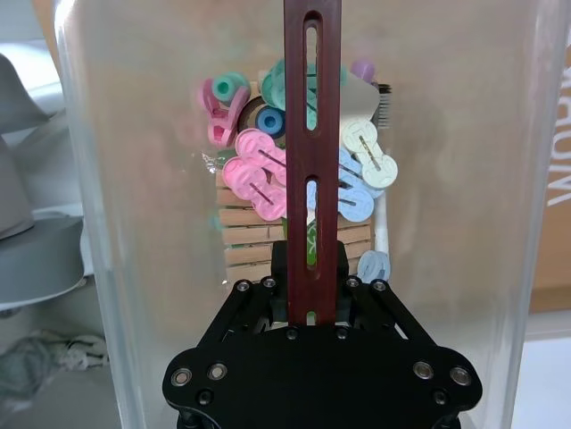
<question>Could you work out the distance between the surface at [299, 339] and the surface at [232, 376]?</question>
<answer>26 mm.</answer>
<question>Find the real distance, not the image one, between the surface at [417, 386] and the surface at [540, 352].</question>
<answer>363 mm.</answer>
<question>Which of the surface at [417, 386] or the surface at [79, 200] is the shorter distance from the camera?</question>
<answer>The surface at [417, 386].</answer>
<question>Tell me: the surface at [232, 376] or the surface at [540, 352], which is nearer the camera?</question>
<answer>The surface at [232, 376].</answer>
<question>Is the distance from the camera to the surface at [45, 81] smaller than the distance from the camera to the surface at [299, 339]? (yes/no)</question>
<answer>No.</answer>
<question>Distance, the surface at [45, 81] to the surface at [51, 318]?</question>
<answer>874 mm.</answer>
<question>is the surface at [51, 318] further away than 600 mm from cam
(yes/no)</question>
<answer>Yes.</answer>
